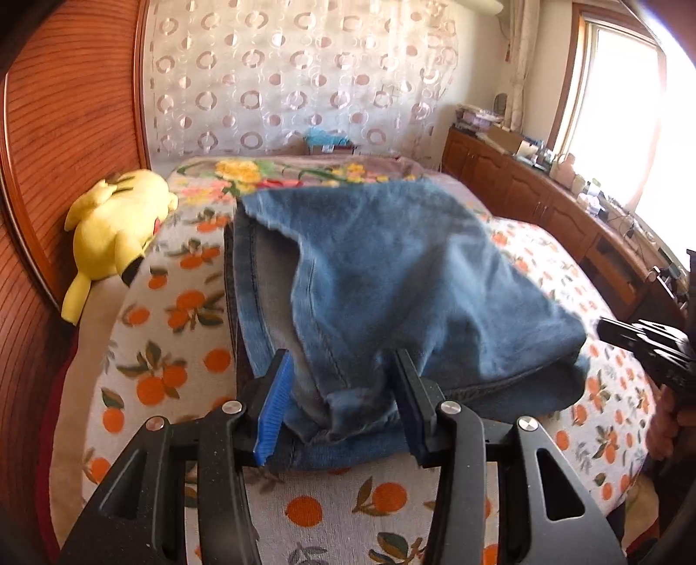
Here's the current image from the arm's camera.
Prompt: What depth does the camera see point (473, 433) at, in inches?
Response: 2.4 inches

Prompt: Depth of point (508, 227) from the viewer, in inches?
Response: 15.4 inches

Prompt: I need to know which of point (115, 328) and point (507, 161) is farther from the camera.
Response: Point (507, 161)

Prompt: Distance, point (263, 277) to point (424, 488), in inches?
Response: 6.6 inches

